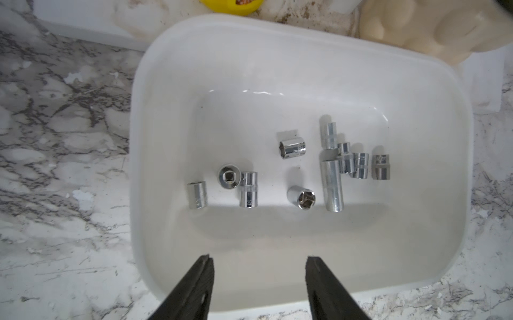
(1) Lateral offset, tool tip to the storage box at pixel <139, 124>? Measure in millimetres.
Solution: That's 62 millimetres to the left.
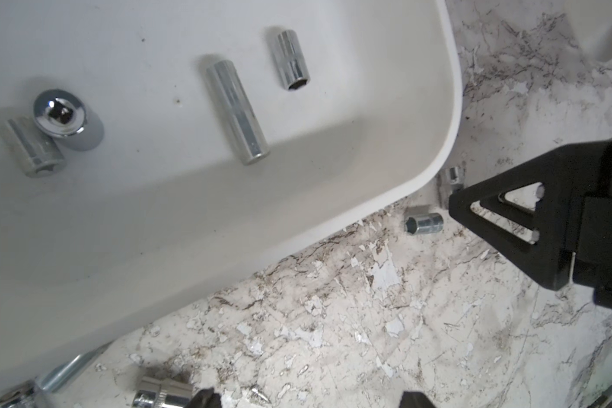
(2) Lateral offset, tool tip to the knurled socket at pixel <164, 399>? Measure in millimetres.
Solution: That's 72 millimetres to the left.
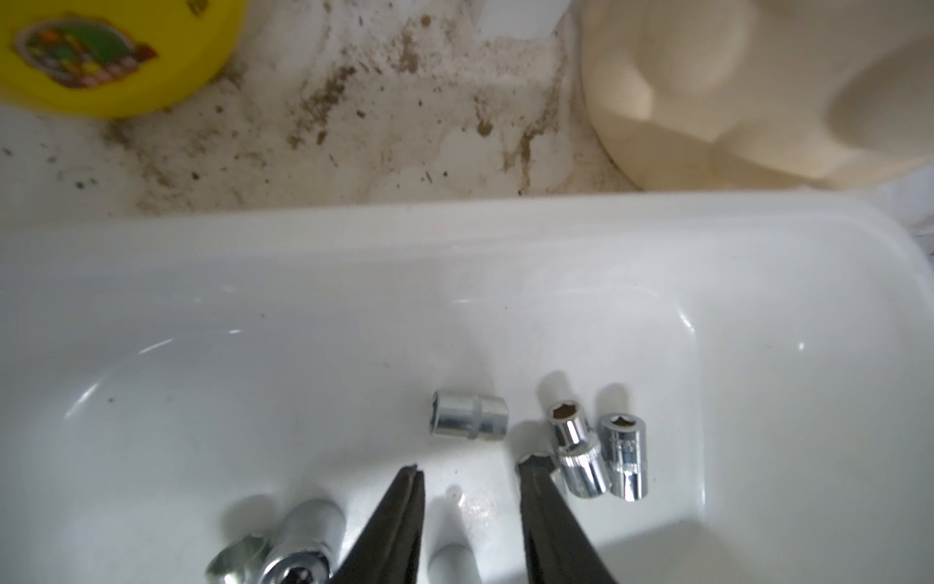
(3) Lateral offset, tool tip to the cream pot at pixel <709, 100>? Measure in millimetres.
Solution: That's 54 millimetres to the right.
